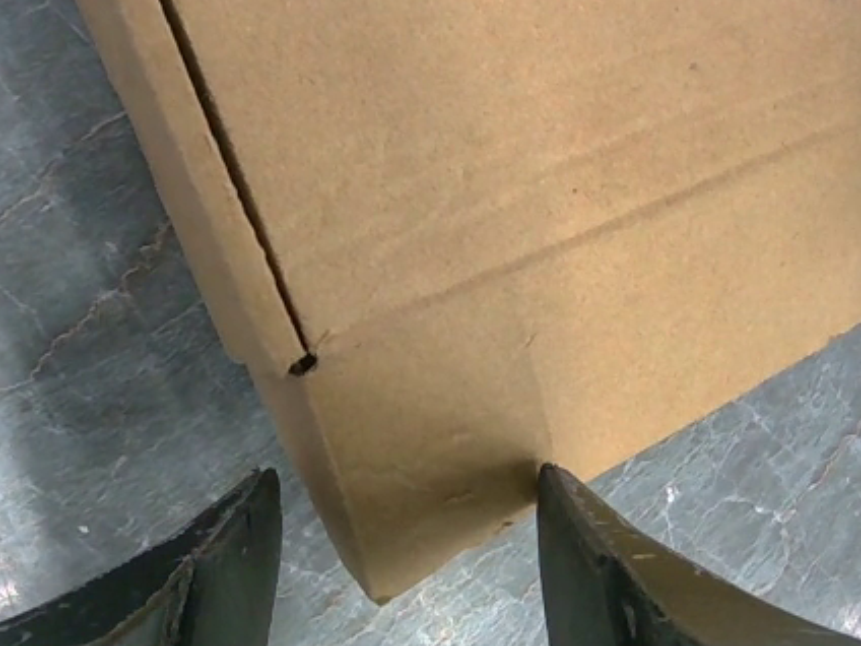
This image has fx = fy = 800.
From the fingertips, the distance to the cardboard seen at (520, 175) comes to 6.1 centimeters.
